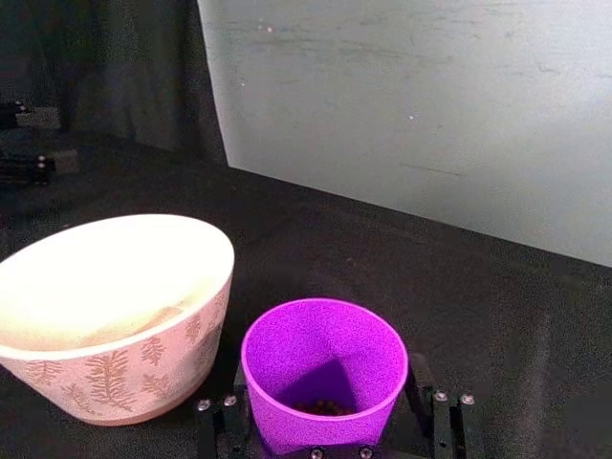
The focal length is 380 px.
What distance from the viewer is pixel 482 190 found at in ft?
2.19

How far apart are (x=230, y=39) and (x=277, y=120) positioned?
0.21 m

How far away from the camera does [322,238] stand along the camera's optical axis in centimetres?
38.7

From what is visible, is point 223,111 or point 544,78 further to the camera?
point 223,111

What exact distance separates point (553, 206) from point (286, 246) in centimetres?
49.1

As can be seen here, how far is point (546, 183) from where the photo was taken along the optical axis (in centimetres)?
60.5

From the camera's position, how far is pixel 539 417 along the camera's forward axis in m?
0.22

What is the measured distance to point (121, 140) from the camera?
2.339 ft

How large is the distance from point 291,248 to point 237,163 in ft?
2.19

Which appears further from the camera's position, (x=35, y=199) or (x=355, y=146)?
(x=355, y=146)

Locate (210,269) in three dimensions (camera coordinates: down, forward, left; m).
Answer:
(0.027, 0.257, 0.064)

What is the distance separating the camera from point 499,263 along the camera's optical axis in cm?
34.5

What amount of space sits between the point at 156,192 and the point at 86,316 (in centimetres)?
27.0

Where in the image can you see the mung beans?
[323, 407]

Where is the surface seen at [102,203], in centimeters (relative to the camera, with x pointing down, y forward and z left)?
(-3.4, 47.4, 25.6)

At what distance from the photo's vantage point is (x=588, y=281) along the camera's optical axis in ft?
1.05

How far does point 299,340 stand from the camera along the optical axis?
155mm

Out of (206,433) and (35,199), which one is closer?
(206,433)
